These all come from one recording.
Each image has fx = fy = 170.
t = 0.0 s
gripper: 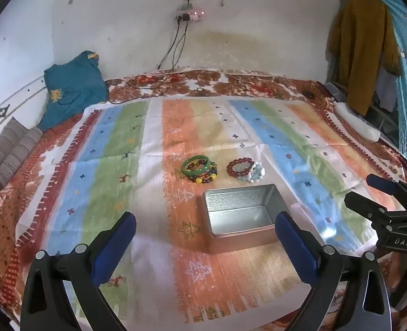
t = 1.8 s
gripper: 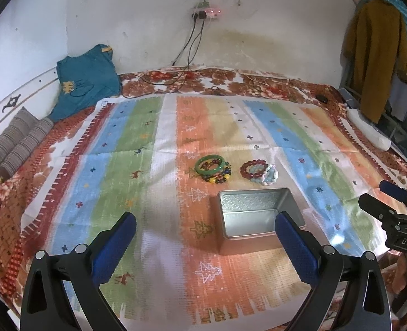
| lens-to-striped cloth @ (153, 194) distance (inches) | 13.8 |
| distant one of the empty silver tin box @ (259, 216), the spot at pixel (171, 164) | spot at pixel (171, 164) |
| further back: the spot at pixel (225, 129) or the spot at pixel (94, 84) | spot at pixel (94, 84) |
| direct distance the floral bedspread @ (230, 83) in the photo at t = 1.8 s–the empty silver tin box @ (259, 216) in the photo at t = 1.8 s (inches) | 32.5 |
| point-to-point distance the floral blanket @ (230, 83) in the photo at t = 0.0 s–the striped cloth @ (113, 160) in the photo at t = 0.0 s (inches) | 31.6 |
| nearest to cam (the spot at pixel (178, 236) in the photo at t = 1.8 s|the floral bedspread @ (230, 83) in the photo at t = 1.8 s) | spot at pixel (178, 236) in the photo at t = 1.8 s |
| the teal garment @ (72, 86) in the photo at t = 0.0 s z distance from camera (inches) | 26.5 |
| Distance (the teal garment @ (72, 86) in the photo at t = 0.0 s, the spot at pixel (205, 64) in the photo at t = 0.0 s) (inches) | 33.2 |
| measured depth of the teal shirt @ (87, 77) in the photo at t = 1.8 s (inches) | 27.9 |
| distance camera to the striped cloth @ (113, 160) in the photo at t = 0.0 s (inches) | 16.8 |
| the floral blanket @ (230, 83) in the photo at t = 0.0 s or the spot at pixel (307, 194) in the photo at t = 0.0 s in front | spot at pixel (307, 194) in the photo at t = 0.0 s |
